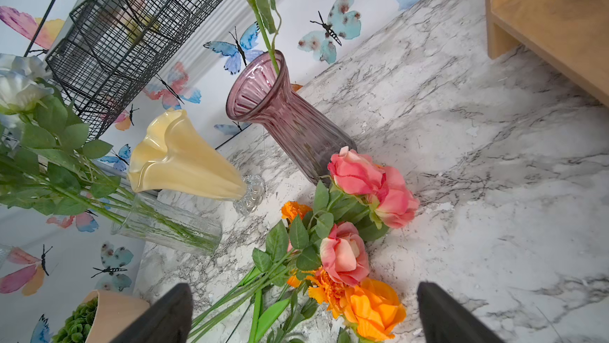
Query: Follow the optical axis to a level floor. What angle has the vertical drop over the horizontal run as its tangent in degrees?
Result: 46
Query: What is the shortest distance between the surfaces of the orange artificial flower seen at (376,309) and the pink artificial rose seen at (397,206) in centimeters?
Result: 7
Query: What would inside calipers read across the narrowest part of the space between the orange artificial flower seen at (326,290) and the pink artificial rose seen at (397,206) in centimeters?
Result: 9
